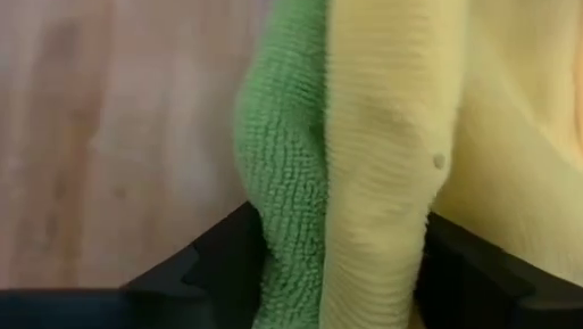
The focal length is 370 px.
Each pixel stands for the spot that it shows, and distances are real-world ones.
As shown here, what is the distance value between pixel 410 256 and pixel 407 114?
0.030 metres

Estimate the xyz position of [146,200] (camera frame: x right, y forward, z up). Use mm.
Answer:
(-40, 102, -10)

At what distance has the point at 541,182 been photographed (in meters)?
0.106

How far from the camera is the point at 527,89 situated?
123 mm

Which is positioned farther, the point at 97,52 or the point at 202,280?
the point at 97,52

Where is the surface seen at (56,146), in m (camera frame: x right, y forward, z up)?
(-0.058, 0.093, 0.005)

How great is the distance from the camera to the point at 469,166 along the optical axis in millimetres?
101

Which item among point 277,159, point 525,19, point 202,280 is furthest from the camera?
point 525,19

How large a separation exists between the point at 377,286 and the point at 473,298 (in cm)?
1.8

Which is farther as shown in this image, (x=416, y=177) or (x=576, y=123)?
(x=576, y=123)

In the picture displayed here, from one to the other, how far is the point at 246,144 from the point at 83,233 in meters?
0.048

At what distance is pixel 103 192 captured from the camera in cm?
9.8

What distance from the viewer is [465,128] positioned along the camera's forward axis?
0.332 feet

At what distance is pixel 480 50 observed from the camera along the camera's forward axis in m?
0.114

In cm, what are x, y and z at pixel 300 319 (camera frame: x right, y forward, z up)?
(0.2, 9.3, -3.8)

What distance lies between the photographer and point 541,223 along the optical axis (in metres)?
0.103

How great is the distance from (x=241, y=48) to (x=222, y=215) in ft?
0.167

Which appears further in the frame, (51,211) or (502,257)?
(51,211)

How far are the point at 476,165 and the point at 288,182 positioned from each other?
54mm

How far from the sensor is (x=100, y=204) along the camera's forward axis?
98 mm

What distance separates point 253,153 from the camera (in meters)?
0.090

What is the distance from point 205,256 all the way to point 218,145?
0.047m

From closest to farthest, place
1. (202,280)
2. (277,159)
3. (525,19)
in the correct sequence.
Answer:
(202,280), (277,159), (525,19)
